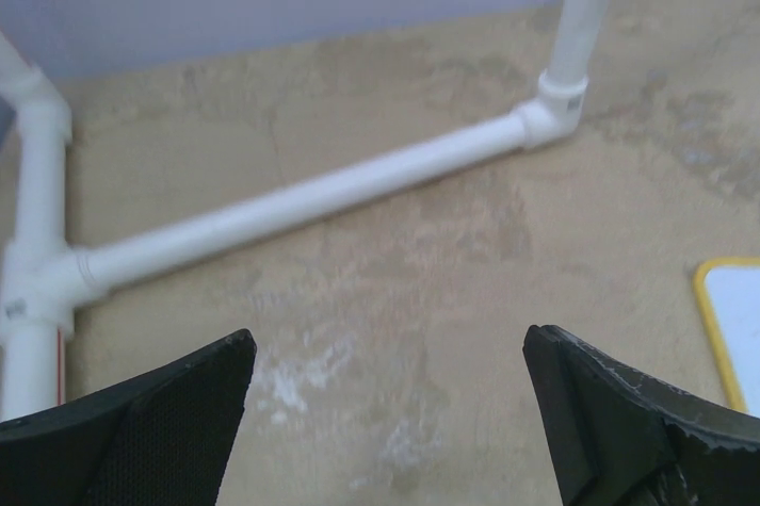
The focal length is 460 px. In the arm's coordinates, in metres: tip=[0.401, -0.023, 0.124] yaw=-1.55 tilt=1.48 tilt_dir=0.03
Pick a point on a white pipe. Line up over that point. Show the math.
White pipe: pixel (34, 351)
Spot straight below the gripper: (420, 432)
Gap right in the image ≈ -0.205 m
Gap up in the image ≈ 0.036 m
Image right, in the arm's axes = (cos(yaw), sin(yaw)) = (cos(-1.55), sin(-1.55)) = (0.021, -1.000)
Image up, in the arm's axes = (-sin(yaw), cos(yaw)) = (1.000, 0.021)
Move = gap right × image right + gap up × image up = -0.205 × (0.021, -1.000) + 0.036 × (1.000, 0.021) = (0.032, 0.206) m
Goal = tip + move = (0.401, -0.023) + (0.032, 0.206) = (0.433, 0.183) m
Length of the move = √(0.032² + 0.206²) = 0.208 m
Already lined up (within 0.02 m)? 0.208 ≥ 0.02, so no
